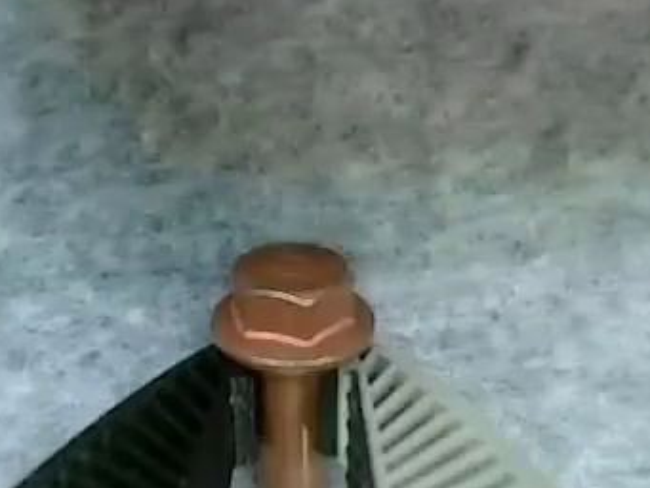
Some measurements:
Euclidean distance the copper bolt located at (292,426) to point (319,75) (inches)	1.8
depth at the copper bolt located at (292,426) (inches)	4.4
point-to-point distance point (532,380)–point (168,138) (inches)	2.2
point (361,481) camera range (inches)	4.0
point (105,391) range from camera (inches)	4.6
